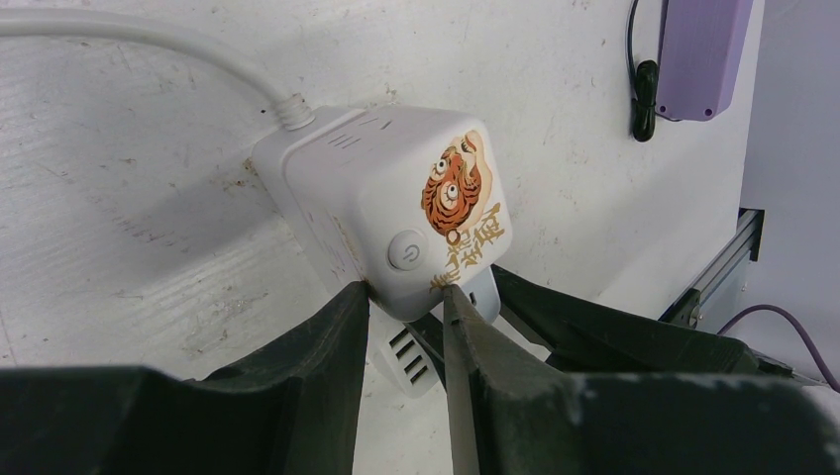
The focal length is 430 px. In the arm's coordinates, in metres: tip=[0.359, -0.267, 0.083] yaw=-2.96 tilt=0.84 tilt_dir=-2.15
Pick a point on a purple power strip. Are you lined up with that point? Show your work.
Purple power strip: pixel (704, 35)
Where the gripper would land if lowered vertically: (403, 291)
Error right in the picture ~ 0.321 m
Error up in the picture ~ 0.115 m
Picture right, in the arm's axes = (cos(yaw), sin(yaw)) = (cos(-2.96), sin(-2.96)) = (-0.984, -0.181)
Picture up, in the arm's axes = (-sin(yaw), cos(yaw)) = (0.181, -0.984)
Move = error right * picture right + error up * picture up = 0.321 * (-0.984, -0.181) + 0.115 * (0.181, -0.984) = (-0.295, -0.171) m
New position = tip + move = (0.359, -0.267) + (-0.295, -0.171) = (0.064, -0.438) m
Distance to move = sqrt((-0.295)**2 + (-0.171)**2) = 0.341 m
Lined up (within 0.02 m)? 0.341 >= 0.02, so no
